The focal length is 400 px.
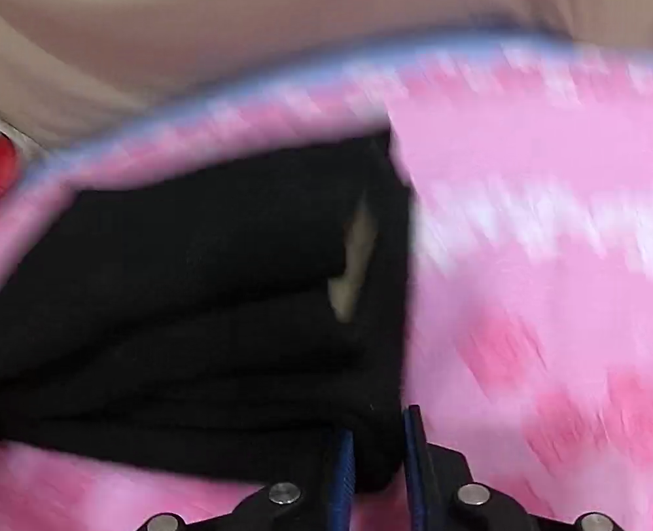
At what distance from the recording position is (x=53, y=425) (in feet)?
0.528

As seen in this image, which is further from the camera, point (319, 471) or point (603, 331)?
point (603, 331)

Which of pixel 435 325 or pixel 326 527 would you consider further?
pixel 435 325

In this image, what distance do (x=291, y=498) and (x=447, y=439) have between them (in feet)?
0.245

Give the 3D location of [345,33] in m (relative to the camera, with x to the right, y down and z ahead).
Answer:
(0.015, -0.311, 0.475)

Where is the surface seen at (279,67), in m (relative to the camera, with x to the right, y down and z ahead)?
(-0.077, -0.292, 0.543)

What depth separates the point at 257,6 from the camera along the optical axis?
0.424m

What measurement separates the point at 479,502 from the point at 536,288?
0.404ft

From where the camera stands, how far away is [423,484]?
0.078 m

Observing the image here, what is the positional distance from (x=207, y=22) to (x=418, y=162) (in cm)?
37.6

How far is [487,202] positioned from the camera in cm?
21.8

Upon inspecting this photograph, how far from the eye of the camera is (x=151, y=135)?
1.789 ft

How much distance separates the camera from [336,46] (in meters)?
0.500

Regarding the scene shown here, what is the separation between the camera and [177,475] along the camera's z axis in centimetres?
14.2

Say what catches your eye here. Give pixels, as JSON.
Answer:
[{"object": "pale label", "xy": [355, 253]}, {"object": "black pants", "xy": [188, 312]}]

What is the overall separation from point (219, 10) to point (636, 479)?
0.574 meters

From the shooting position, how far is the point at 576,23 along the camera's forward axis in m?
0.362

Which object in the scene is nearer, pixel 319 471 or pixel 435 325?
pixel 319 471
